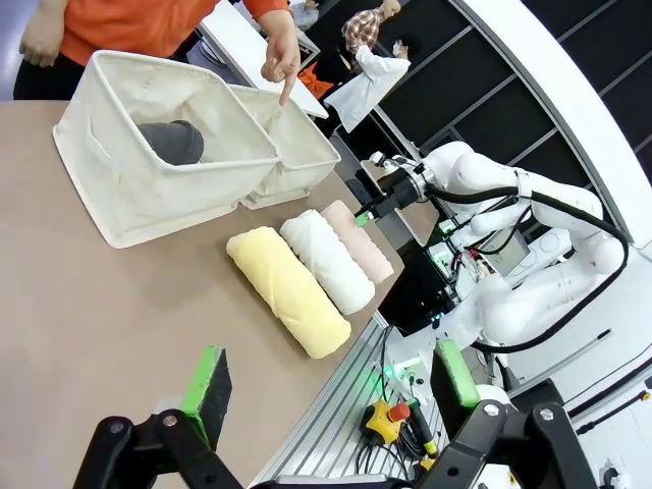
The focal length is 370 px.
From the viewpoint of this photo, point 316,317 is 527 mm away.
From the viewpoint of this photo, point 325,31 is 4205 mm away.
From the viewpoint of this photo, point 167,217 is 439 mm away.
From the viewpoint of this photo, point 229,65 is 1141 mm away.
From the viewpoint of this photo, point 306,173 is 737 mm away.
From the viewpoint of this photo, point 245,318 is 506 mm away.
